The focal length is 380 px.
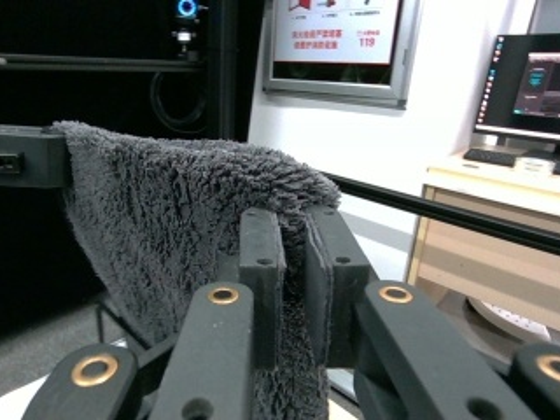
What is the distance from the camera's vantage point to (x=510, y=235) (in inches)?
35.38

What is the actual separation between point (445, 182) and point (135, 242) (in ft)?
4.104

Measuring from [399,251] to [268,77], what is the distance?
34.86 inches

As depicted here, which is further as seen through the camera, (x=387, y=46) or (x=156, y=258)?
(x=387, y=46)

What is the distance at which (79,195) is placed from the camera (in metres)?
0.180

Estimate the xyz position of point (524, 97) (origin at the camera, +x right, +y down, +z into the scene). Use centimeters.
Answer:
(89.1, -41.4, 144.5)

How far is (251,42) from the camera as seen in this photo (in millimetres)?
1340

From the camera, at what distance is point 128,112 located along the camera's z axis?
4.460 feet

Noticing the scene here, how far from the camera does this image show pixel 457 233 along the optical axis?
4.357 feet

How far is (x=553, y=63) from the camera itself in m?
1.372

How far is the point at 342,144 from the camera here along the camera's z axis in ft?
4.913

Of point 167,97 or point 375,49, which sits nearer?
point 375,49

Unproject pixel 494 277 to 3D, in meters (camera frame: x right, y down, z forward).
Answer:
(0.696, 0.220, 1.281)

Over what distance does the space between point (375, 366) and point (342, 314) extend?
0.014 m

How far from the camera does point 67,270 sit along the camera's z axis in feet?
4.580

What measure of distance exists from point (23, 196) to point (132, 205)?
1286 millimetres

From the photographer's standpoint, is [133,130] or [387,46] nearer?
[387,46]

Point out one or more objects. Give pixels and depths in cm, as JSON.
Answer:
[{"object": "wall poster", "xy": [340, 34], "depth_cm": 136.8}]
